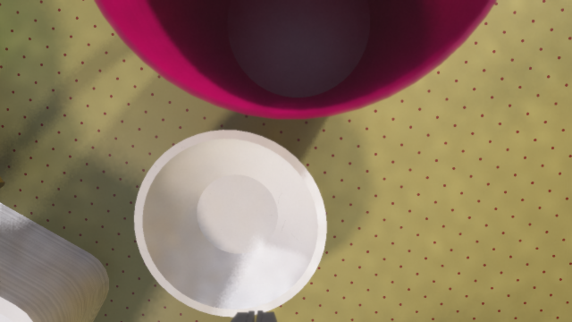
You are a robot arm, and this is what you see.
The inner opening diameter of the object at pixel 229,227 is 0.09 meters.
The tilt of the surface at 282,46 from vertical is 90 deg.
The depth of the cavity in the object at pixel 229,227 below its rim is 0.02 meters.
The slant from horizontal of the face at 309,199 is 55 deg.
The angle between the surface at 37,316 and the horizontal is 90 deg.
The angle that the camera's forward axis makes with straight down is 9 deg.
